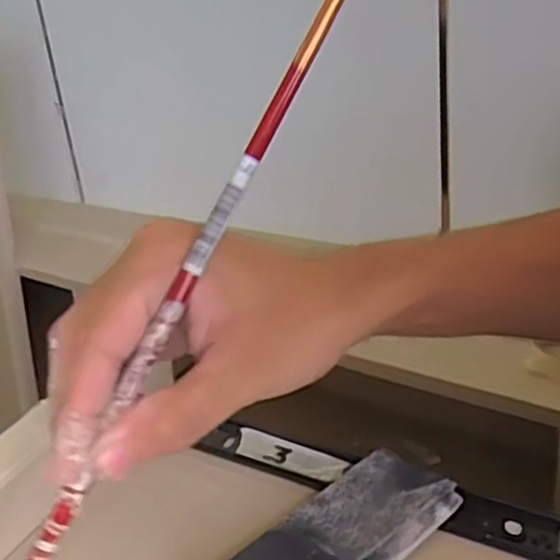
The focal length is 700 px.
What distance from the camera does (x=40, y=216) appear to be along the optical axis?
4.224 feet

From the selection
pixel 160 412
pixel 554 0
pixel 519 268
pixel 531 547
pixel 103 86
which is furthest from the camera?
pixel 103 86

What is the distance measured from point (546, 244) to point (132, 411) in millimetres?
214

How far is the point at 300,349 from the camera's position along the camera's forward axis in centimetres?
26.6

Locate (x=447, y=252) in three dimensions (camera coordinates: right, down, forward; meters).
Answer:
(0.073, -0.012, 0.309)

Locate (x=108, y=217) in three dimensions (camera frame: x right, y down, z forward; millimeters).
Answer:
(-314, -114, 1269)

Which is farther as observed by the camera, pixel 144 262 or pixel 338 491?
pixel 338 491

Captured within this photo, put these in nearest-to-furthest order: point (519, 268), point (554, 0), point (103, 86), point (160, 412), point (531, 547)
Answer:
point (160, 412) < point (531, 547) < point (519, 268) < point (554, 0) < point (103, 86)

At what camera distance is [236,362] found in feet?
0.822

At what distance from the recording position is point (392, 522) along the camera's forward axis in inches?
11.39

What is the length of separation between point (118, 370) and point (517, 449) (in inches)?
35.89

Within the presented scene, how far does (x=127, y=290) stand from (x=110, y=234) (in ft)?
3.167

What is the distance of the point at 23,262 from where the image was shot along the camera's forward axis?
114.4cm

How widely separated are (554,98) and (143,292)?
0.662 metres

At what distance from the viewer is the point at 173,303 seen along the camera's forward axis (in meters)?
0.242

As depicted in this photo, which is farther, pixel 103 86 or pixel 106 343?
pixel 103 86

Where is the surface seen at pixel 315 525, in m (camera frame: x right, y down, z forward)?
(0.015, 0.103, 0.296)

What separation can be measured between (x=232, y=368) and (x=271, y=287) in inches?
1.42

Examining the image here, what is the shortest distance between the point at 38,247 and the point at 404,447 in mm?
678

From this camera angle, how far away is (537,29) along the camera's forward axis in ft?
2.173

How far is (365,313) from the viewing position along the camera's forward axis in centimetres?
27.9

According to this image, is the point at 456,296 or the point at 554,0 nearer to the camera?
the point at 456,296

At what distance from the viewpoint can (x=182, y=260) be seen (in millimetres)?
245
